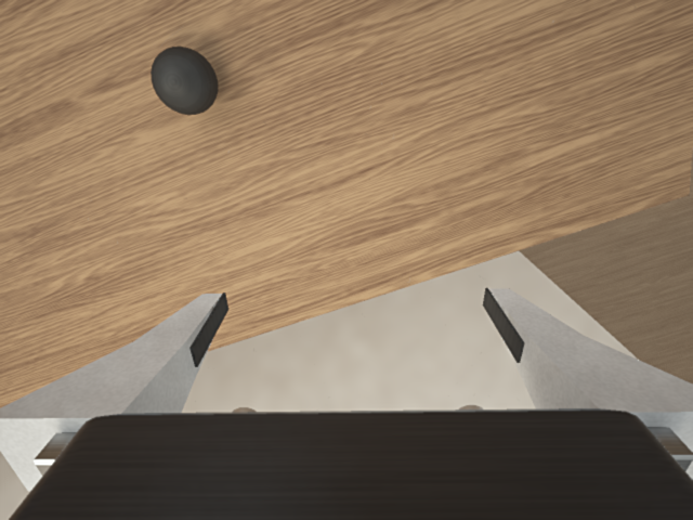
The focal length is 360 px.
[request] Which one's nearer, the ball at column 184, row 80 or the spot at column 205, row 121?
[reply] The ball at column 184, row 80 is nearer.
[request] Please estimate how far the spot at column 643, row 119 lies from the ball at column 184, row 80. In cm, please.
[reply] Best guess: 35.1 cm.
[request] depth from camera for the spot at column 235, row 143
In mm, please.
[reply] Looks like 288 mm.
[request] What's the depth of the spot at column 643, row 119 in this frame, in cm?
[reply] 29.0 cm, roughly.
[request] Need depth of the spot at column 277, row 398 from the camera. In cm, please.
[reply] Somewhere near 69.4 cm.
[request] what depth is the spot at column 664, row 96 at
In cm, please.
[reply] About 28.2 cm.
